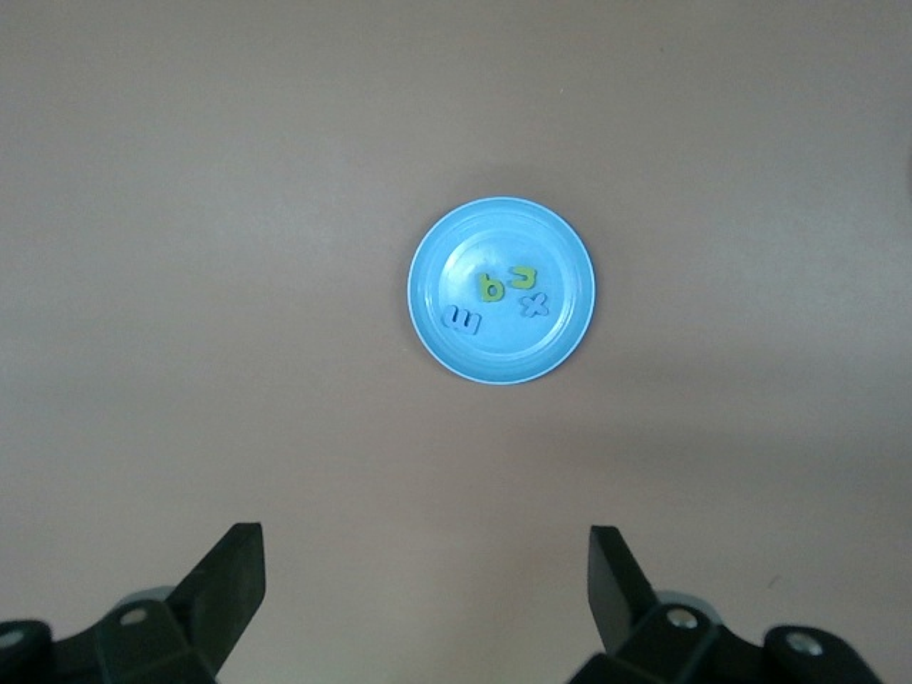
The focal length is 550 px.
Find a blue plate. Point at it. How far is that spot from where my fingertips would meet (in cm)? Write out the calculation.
Where the fingertips would meet: pixel (425, 556), depth: about 16.4 cm
Blue plate: pixel (502, 278), depth: about 60.4 cm
Ahead = object depth - fingertip depth = 60.4 - 16.4 = 44.0 cm
Right of the fingertips: about 5.6 cm
Down from the fingertips: about -13.8 cm
Straight-line distance = sqrt(ahead^2 + right^2 + down^2) = sqrt(44.0^2 + 5.6^2 + (-13.8)^2) = 46.5 cm
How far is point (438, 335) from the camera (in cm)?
61.0
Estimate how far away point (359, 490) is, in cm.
64.8
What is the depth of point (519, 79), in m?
0.585
